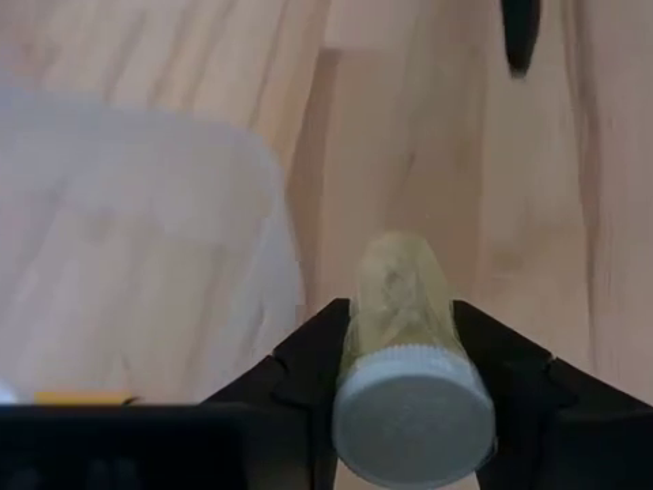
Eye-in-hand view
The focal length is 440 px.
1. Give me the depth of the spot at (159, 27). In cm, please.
26.2
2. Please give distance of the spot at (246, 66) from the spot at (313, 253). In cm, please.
11.7
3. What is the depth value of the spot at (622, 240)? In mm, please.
179
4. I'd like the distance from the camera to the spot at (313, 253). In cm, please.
19.7
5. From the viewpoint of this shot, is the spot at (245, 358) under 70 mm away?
nope
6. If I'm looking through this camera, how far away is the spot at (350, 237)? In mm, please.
198
